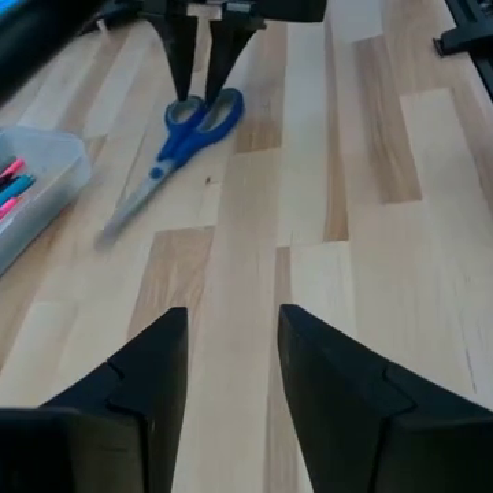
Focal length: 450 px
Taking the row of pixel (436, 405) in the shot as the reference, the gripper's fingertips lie above it.
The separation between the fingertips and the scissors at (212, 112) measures 0.317 m.
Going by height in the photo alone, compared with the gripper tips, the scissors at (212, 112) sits higher.
